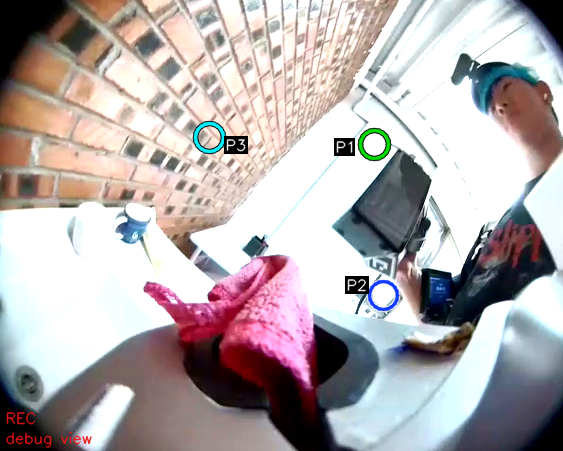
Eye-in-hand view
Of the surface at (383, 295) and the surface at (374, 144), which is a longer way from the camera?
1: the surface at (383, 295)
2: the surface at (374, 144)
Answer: 1: the surface at (383, 295)
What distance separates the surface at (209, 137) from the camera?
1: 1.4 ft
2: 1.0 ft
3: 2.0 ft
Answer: 1: 1.4 ft
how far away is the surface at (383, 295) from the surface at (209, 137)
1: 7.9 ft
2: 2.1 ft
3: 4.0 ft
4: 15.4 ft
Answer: 1: 7.9 ft
